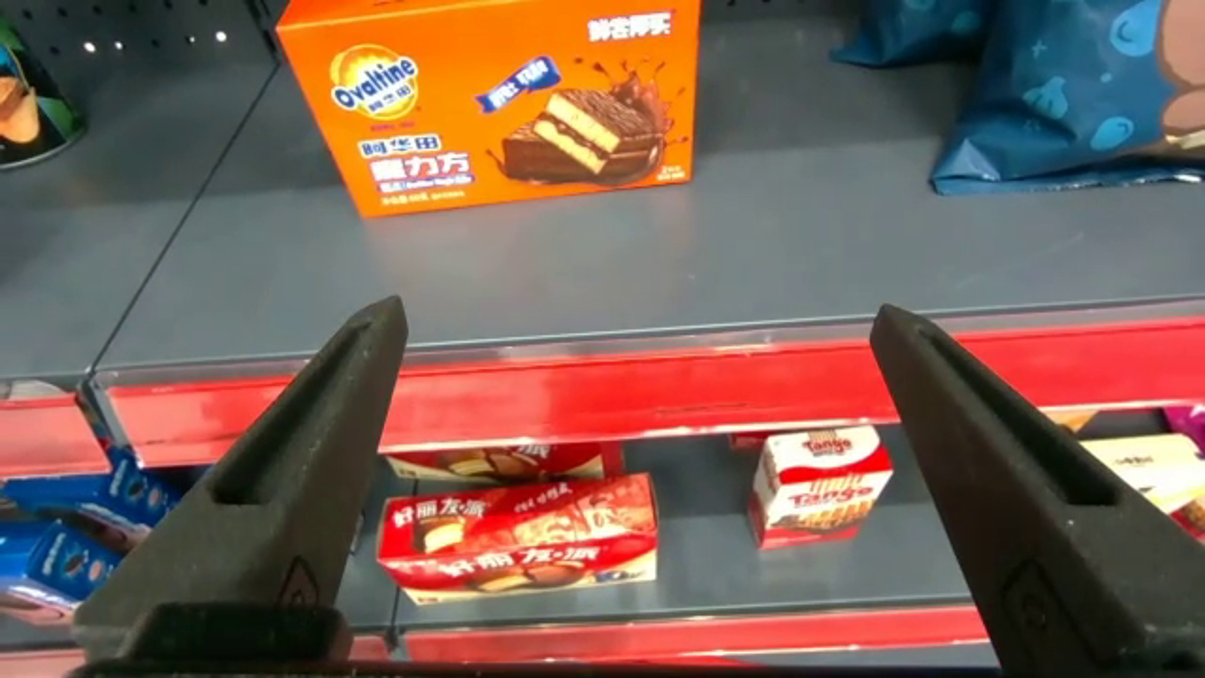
Please tell me how long the red box at (554, 535) is. Report lengths in cm.
23.9
Is the red box at (554, 535) nearer the camera than the can at (40, 119), or is it the reverse?
can
Depth to the orange box at (486, 100), please. Report lengths in cm.
28.1
